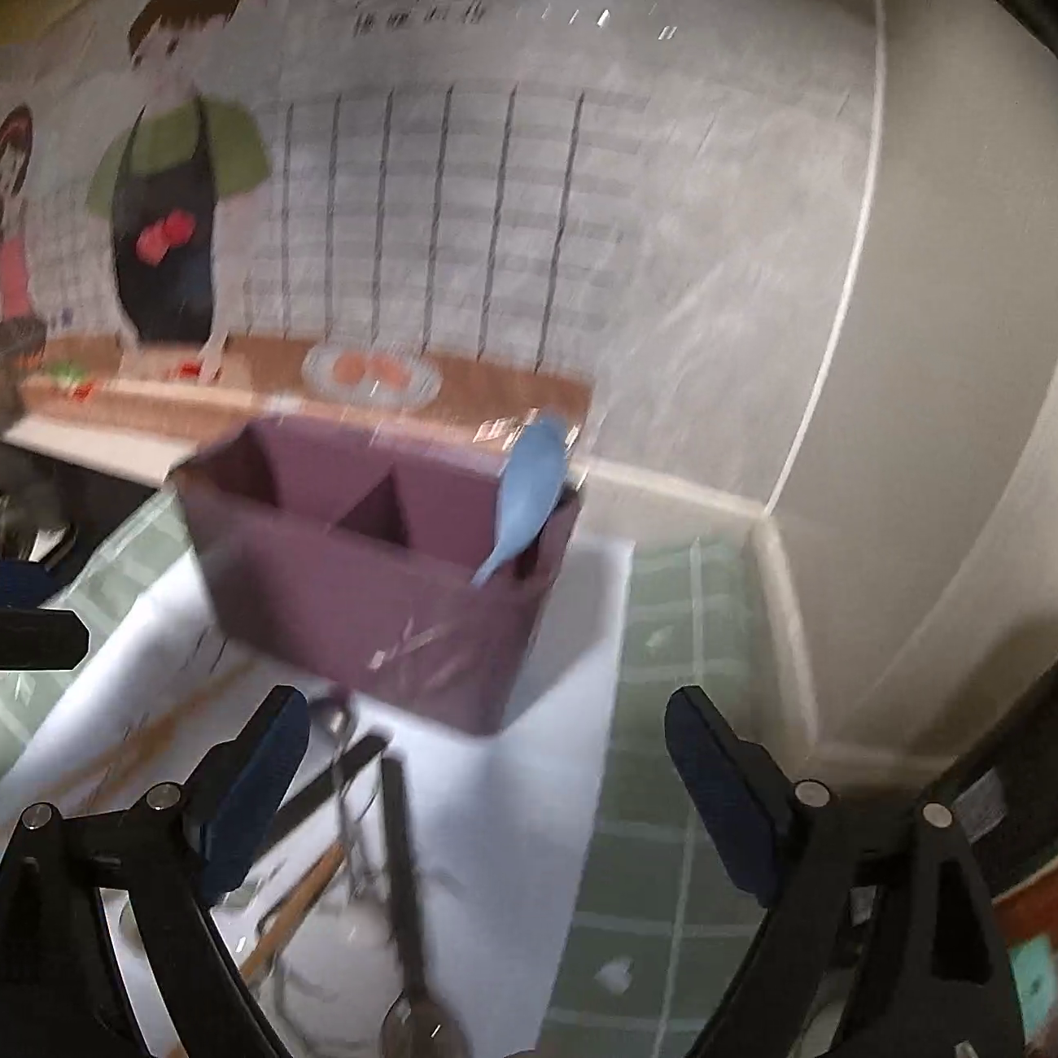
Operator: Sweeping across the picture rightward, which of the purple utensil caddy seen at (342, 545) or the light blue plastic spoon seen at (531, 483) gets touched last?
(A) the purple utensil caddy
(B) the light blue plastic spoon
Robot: B
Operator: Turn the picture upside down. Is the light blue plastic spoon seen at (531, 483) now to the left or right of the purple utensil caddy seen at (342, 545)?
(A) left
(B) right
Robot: A
